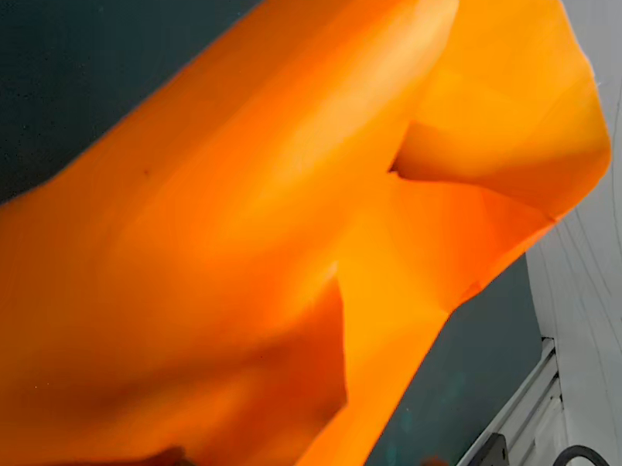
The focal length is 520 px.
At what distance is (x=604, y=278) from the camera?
618mm

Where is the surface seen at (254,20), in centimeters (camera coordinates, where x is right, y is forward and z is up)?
(-1.0, 8.6, 3.4)

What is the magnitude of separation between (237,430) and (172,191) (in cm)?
4.9

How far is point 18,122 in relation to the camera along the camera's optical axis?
0.645 ft

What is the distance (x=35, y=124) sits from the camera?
0.661ft

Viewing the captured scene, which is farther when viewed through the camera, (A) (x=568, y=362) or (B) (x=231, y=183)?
(A) (x=568, y=362)

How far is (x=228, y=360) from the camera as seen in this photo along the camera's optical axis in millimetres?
97

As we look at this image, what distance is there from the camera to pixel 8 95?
0.19 m

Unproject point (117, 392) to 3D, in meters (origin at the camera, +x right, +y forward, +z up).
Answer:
(-0.032, 0.087, -0.025)

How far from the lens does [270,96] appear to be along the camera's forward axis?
0.266 feet

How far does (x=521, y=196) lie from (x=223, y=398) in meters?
0.08

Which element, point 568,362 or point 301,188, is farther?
point 568,362

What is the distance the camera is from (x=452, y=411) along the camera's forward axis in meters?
0.45

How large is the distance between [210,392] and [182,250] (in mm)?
30

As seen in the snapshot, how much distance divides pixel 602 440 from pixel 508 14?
70.0cm

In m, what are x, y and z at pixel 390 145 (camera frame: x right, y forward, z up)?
(0.014, 0.092, 0.015)

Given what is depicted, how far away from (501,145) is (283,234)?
5.5 centimetres

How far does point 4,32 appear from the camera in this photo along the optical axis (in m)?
0.19

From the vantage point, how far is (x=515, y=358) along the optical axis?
0.57 m

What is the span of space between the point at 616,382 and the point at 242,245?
2.245ft
